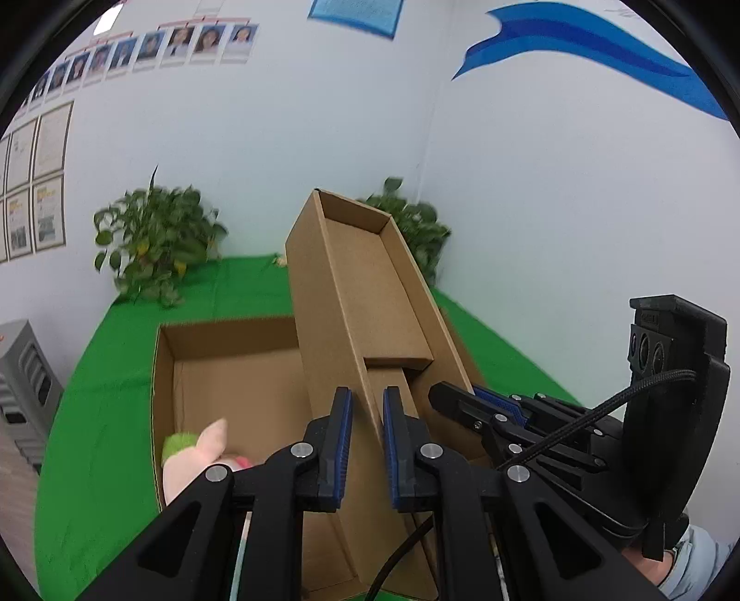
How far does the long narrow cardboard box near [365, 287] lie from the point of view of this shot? ~0.224 m
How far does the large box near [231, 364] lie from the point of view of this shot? ~0.388 m
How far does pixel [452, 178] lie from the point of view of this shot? ~1.000 m
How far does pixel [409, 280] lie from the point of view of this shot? ~0.245 m
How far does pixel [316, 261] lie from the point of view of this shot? ~0.198 m
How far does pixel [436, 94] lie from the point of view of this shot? ~0.983 m
